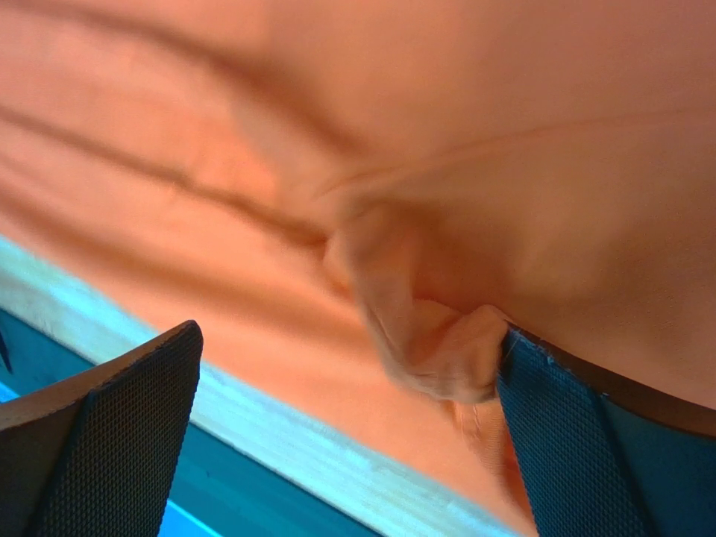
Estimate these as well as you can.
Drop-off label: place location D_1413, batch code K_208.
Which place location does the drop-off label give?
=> The label gives the place location as D_1413.
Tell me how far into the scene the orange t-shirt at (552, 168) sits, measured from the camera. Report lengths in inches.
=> 5.2 in
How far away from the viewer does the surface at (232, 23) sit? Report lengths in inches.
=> 6.3 in
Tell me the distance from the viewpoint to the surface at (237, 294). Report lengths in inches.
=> 8.9 in
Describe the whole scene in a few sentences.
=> A close, slightly blurry view shows fabric spread across most of the picture, with folds bunched up near the middle. Two dark gripper fingers reach in from the bottom corners. Along the lower left there is a pale strip with teal and blue areas beyond it.
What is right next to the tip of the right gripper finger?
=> A bunched fold of orange cloth
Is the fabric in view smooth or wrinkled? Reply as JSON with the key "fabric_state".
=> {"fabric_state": "wrinkled"}
